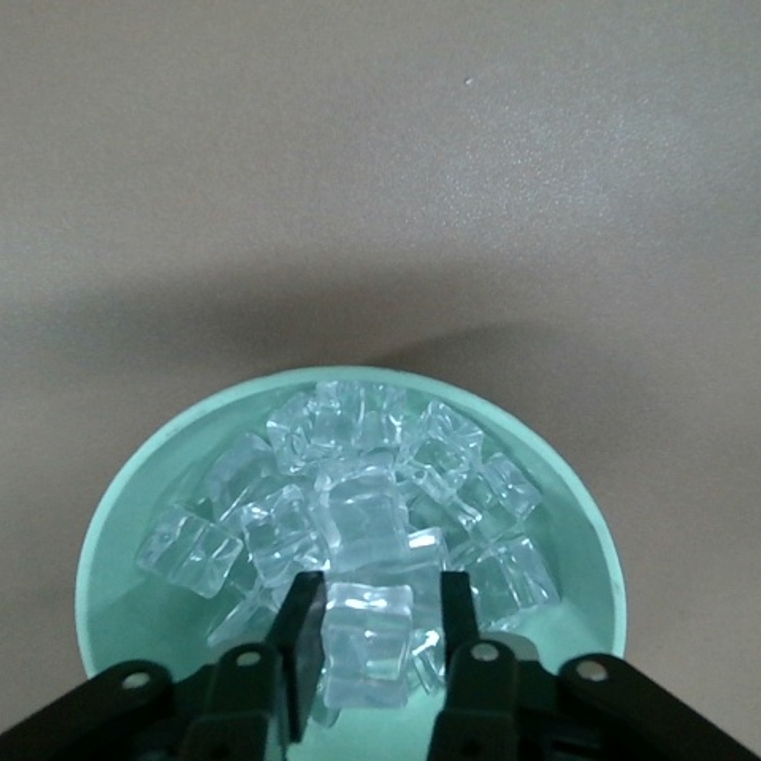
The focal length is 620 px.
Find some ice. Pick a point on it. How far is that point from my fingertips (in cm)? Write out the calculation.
Where the fingertips would meet: at (381, 606), depth: about 16.4 cm
Ice: at (187, 550), depth: about 16.8 cm
Forward = object depth - fingertip depth = 16.8 - 16.4 = 0.4 cm
Right of the fingertips: about -5.3 cm
Down from the fingertips: about -1.4 cm
Straight-line distance = sqrt(forward^2 + right^2 + down^2) = sqrt(0.4^2 + (-5.3)^2 + (-1.4)^2) = 5.5 cm
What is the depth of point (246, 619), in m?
0.179
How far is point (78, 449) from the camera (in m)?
0.195
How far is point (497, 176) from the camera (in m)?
0.176
